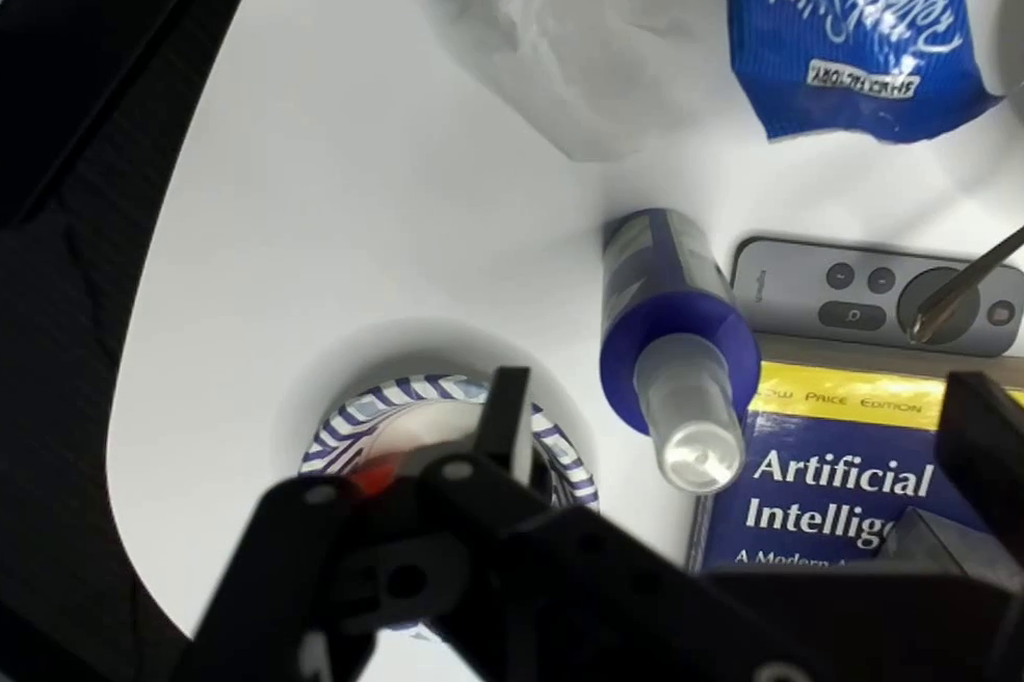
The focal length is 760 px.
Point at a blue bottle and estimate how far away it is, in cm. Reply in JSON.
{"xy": [678, 337], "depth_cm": 22.1}
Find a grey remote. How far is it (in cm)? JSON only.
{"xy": [835, 293], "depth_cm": 36.2}
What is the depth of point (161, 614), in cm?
143.9
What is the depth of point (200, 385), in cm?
39.8
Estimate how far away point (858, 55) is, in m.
0.260
